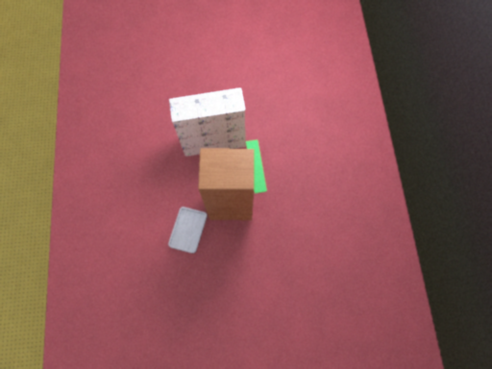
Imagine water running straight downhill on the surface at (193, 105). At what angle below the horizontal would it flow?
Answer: About 0 degrees.
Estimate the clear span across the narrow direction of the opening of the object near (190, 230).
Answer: About 59 millimeters.
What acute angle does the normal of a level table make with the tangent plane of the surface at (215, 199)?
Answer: About 0 degrees.
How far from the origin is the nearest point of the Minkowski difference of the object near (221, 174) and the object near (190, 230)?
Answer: About 8 millimeters.
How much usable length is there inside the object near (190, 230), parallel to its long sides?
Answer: About 92 millimeters.
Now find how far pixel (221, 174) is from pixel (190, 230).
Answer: About 260 millimeters.
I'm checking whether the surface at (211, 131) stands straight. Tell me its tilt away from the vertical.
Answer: About 0 degrees.
